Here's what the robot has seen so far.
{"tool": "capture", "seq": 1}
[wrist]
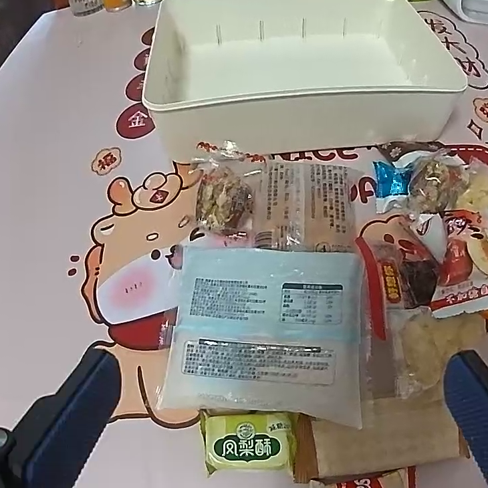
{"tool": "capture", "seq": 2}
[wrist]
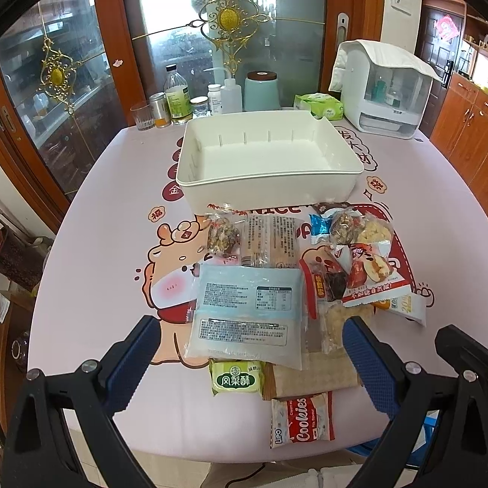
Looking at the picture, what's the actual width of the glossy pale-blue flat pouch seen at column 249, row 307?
138 mm
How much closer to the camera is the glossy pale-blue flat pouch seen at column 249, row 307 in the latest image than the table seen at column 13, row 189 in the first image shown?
125 mm
